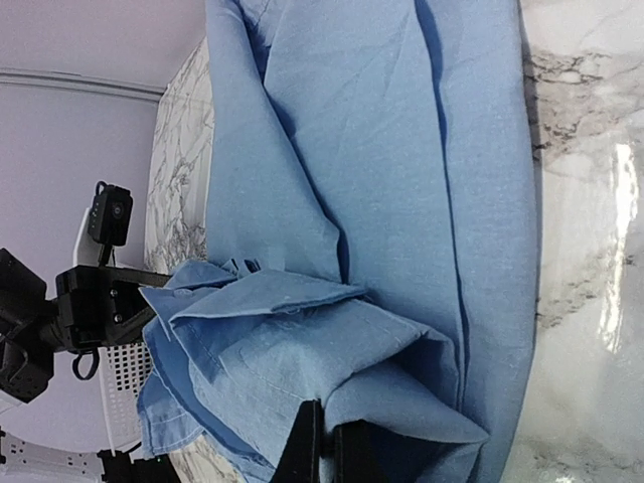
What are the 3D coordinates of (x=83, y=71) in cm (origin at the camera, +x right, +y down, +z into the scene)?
(-48.3, -34.9, 55.7)

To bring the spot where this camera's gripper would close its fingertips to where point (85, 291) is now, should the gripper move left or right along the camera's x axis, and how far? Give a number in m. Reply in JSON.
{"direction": "left", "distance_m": 0.188}

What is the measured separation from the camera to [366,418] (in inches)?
3.21

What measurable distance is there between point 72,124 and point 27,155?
0.402 feet

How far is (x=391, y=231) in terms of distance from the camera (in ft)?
0.412

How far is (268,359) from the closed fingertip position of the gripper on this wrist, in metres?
0.027

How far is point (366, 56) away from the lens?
0.428 ft

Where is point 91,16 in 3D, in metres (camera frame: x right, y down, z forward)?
(-0.332, -0.331, 0.368)

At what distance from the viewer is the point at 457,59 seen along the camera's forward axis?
105 millimetres

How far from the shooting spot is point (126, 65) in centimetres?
55.5

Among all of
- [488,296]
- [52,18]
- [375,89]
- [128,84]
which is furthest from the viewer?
[128,84]

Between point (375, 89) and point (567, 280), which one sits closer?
point (567, 280)

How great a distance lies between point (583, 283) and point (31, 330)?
403 mm

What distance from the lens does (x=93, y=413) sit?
23.52 inches

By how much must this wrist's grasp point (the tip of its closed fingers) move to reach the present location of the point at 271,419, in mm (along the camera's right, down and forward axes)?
(-16, 11, 16)

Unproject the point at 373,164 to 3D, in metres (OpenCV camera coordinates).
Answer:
(0.024, -0.029, 0.133)

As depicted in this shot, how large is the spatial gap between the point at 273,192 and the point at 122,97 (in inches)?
27.45

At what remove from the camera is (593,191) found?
0.252 feet

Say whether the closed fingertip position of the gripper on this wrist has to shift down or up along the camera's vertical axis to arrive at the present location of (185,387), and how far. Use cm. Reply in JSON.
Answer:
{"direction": "down", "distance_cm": 2.3}

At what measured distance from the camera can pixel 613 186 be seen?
72mm

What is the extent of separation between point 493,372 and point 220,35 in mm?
286

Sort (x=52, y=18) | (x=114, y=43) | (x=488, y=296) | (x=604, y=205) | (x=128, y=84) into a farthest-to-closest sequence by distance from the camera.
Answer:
(x=128, y=84) > (x=114, y=43) > (x=52, y=18) > (x=488, y=296) > (x=604, y=205)

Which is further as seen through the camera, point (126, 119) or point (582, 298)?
point (126, 119)

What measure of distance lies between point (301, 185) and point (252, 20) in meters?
0.160

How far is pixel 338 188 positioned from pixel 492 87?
0.077 m

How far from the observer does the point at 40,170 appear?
0.564 meters

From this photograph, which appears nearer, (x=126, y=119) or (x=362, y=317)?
(x=362, y=317)
